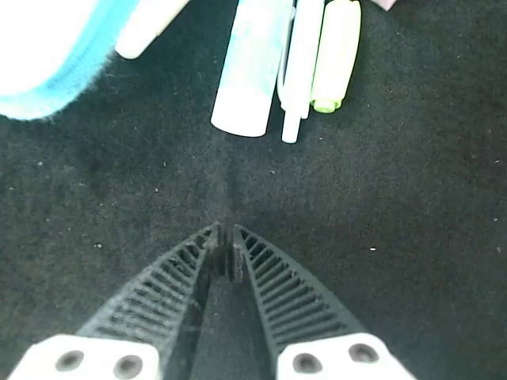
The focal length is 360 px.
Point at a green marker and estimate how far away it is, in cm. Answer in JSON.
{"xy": [342, 16], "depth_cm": 13.7}
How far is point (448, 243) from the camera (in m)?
0.138
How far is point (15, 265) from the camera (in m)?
0.136
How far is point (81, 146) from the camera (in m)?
0.145
